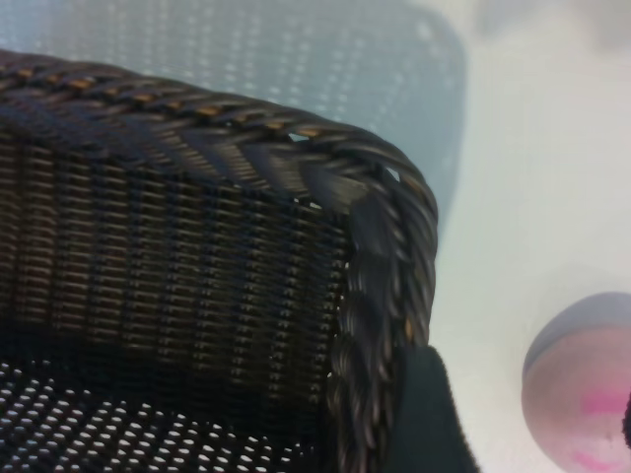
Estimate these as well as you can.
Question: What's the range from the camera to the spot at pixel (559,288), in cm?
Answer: 20 cm

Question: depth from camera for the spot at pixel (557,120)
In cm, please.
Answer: 19 cm

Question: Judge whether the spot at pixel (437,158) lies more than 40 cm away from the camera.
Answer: No

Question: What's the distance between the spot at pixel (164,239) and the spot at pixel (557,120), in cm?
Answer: 17 cm

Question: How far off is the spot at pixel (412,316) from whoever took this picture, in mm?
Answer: 156 mm

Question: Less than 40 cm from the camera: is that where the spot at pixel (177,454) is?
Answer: Yes

